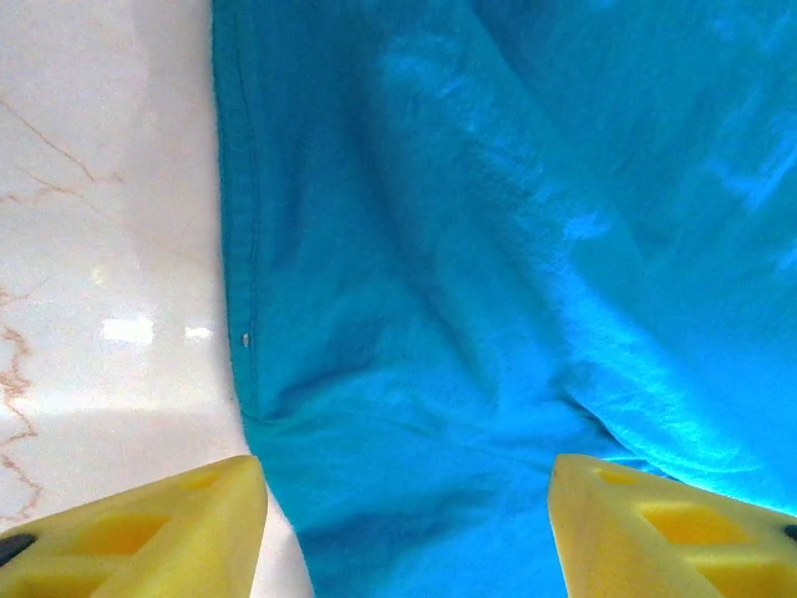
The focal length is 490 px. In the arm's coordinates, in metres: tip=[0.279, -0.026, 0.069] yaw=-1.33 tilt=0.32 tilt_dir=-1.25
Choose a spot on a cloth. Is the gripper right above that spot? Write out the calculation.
Cloth: pixel (511, 214)
Spot straight below the gripper: (355, 365)
Error right in the image ≈ 0.038 m
Error up in the image ≈ 0.040 m
Image right, in the arm's axes = (cos(yaw), sin(yaw)) = (cos(-1.33), sin(-1.33)) = (0.238, -0.971)
Image up, in the arm's axes = (-sin(yaw), cos(yaw)) = (0.971, 0.238)
Move = error right · image right + error up · image up = 0.038 · (0.238, -0.971) + 0.040 · (0.971, 0.238) = (0.048, -0.027) m
Goal = tip + move = (0.279, -0.026) + (0.048, -0.027) = (0.327, -0.053) m
Distance to move = √(0.048² + (-0.027)²) = 0.055 m
Lined up (within 0.02 m)? 0.055 ≥ 0.02, so no
